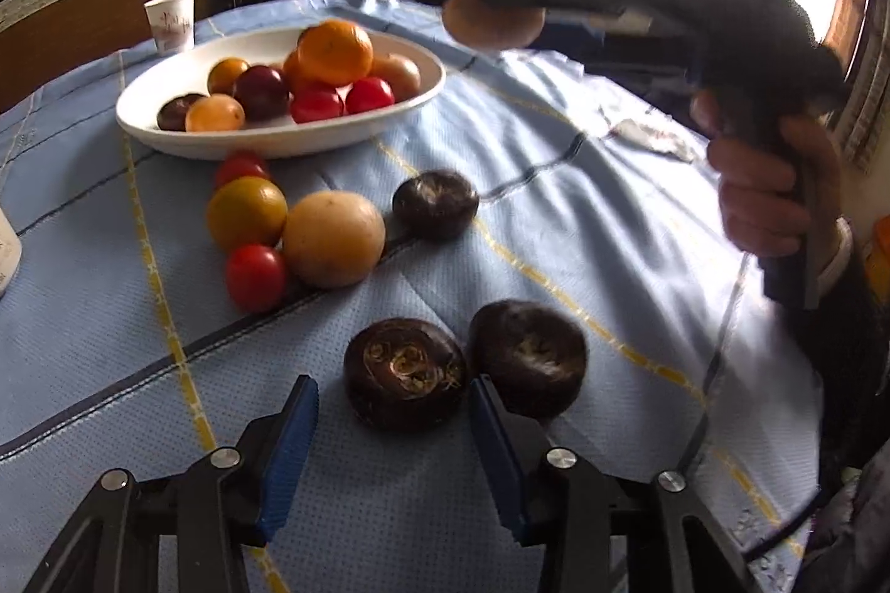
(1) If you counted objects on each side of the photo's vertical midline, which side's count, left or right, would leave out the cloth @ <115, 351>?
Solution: right
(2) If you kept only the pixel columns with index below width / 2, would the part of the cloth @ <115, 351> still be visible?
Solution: yes
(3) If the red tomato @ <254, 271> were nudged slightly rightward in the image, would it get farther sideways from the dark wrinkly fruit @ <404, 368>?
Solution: no
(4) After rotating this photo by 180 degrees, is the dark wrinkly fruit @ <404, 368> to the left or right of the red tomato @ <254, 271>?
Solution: left
